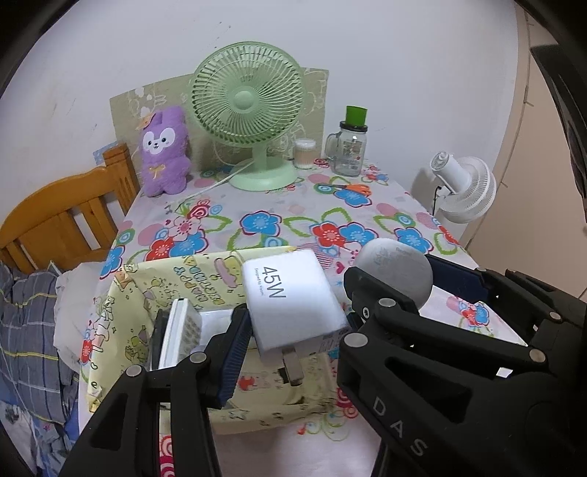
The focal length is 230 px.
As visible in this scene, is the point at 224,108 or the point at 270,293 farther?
the point at 224,108

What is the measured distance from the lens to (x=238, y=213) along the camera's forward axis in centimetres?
42.7

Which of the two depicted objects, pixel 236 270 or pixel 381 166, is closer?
pixel 236 270

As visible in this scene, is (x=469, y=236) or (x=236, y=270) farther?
(x=469, y=236)

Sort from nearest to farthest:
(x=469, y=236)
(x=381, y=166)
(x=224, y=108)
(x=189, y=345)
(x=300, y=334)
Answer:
(x=300, y=334)
(x=189, y=345)
(x=224, y=108)
(x=381, y=166)
(x=469, y=236)

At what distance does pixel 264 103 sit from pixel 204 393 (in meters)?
0.41

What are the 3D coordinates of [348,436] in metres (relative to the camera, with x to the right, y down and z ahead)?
(0.054, 0.184, 0.172)

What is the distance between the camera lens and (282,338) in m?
0.10

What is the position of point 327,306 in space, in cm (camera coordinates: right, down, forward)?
(1.6, 2.5, 11.0)

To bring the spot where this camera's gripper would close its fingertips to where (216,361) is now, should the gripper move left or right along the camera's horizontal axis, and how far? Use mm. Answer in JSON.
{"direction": "left", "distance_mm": 29}

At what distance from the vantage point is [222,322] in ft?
0.83

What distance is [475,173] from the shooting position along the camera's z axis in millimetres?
599

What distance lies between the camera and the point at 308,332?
0.10 m

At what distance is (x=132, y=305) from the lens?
196 millimetres

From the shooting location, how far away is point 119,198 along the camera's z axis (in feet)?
1.60

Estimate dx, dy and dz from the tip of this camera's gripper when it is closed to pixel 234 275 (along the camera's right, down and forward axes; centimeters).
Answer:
(-6.2, -1.5, 9.2)

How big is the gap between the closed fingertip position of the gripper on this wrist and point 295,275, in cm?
2.7

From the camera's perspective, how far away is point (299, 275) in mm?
121

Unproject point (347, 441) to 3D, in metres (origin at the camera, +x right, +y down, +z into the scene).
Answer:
(0.053, 0.188, 0.168)

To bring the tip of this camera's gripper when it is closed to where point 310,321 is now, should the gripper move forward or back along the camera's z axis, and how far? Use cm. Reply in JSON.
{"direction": "back", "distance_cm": 2.6}

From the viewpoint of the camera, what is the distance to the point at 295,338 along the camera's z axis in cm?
9.9

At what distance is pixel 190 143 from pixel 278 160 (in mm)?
250

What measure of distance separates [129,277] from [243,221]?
0.25 metres

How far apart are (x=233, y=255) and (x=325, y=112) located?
0.56 m

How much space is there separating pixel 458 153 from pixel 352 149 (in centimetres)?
67.8

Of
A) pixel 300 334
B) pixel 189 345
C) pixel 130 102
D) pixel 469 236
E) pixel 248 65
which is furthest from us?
pixel 469 236
